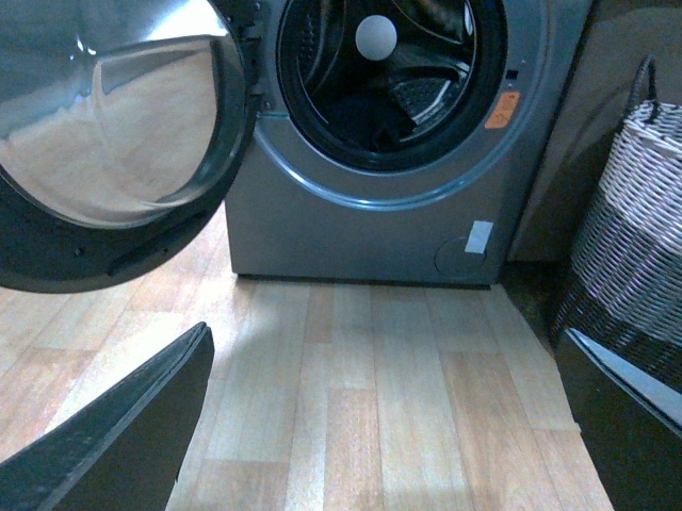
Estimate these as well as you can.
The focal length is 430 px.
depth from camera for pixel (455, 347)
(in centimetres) 84.8 cm
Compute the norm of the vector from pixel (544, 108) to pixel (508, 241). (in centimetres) 28.8 cm
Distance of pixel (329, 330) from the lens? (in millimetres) 867 mm
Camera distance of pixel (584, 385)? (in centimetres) 9.0 cm
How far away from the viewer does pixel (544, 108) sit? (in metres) 0.743 m
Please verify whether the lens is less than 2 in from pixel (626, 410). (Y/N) N
